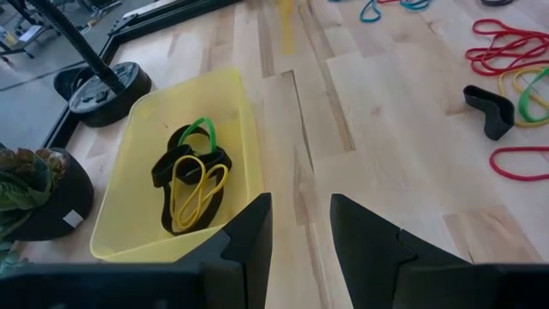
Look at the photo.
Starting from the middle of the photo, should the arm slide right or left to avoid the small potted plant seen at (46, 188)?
Right.

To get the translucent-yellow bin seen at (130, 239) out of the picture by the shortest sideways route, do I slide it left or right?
Left.

